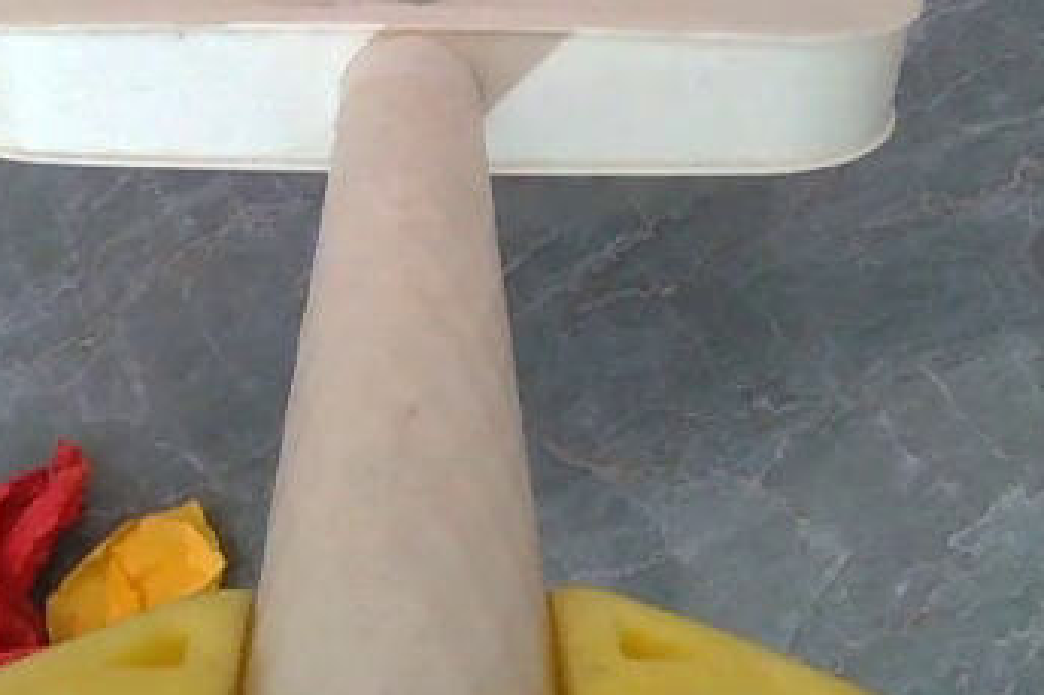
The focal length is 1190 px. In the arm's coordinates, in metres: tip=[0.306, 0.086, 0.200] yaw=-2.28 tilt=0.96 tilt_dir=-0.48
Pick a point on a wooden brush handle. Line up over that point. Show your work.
Wooden brush handle: pixel (402, 641)
Spot straight below the gripper: (414, 651)
Gap right in the picture ~ 0.003 m
Gap up in the picture ~ -0.001 m
Picture right, in the arm's axes = (cos(yaw), sin(yaw)) = (cos(-2.28), sin(-2.28)) = (-0.651, -0.759)
Picture up, in the arm's axes = (-sin(yaw), cos(yaw)) = (0.759, -0.651)
Move = gap right * picture right + gap up * picture up = 0.003 * (-0.651, -0.759) + (-0.001) * (0.759, -0.651) = (-0.003, -0.002) m
New position = tip + move = (0.306, 0.086) + (-0.003, -0.002) = (0.303, 0.084) m
Distance to move = sqrt((-0.003)**2 + (-0.002)**2) = 0.004 m
Already lined up (within 0.02 m)? 0.004 < 0.02, so yes
